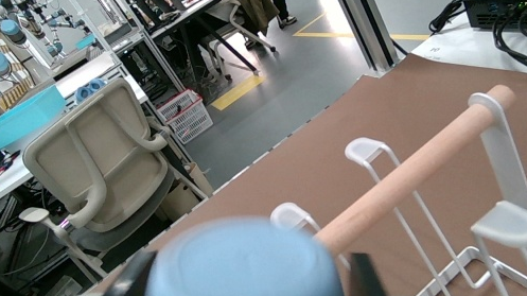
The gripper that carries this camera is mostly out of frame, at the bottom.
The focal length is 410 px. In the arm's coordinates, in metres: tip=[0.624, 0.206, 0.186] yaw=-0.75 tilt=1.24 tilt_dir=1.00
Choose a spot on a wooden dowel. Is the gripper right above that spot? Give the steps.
Wooden dowel: pixel (380, 201)
Where the gripper would land: (253, 282)
Error right in the image ~ 0.057 m
Error up in the image ~ 0.033 m
Image right, in the arm's axes = (cos(yaw), sin(yaw)) = (cos(-0.75), sin(-0.75)) = (0.732, -0.682)
Image up, in the arm's axes = (-sin(yaw), cos(yaw)) = (0.682, 0.732)
Move = error right * image right + error up * image up = 0.057 * (0.732, -0.682) + 0.033 * (0.682, 0.732) = (0.064, -0.015) m
Goal = tip + move = (0.624, 0.206) + (0.064, -0.015) = (0.688, 0.191) m
Distance to move = sqrt(0.064**2 + (-0.015)**2) = 0.066 m
Lined up (within 0.02 m)? 0.066 >= 0.02, so no
